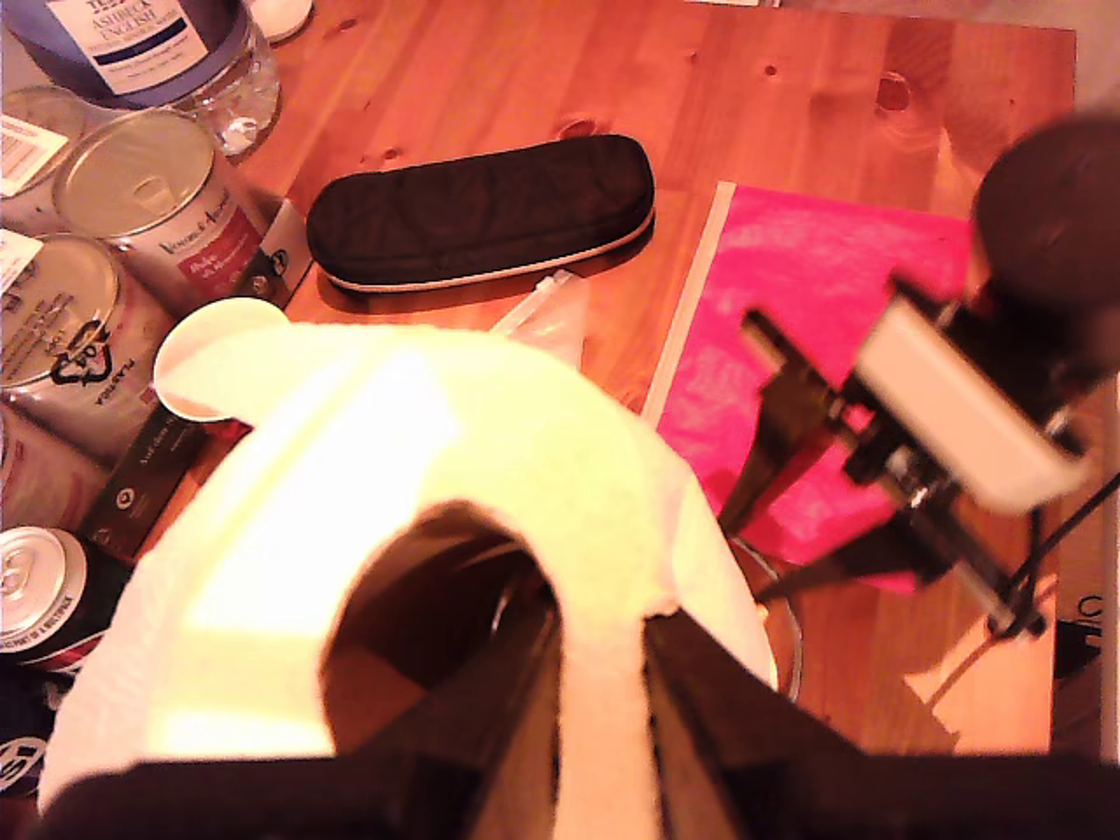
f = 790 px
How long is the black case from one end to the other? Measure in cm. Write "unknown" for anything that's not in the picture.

around 23.4 centimetres

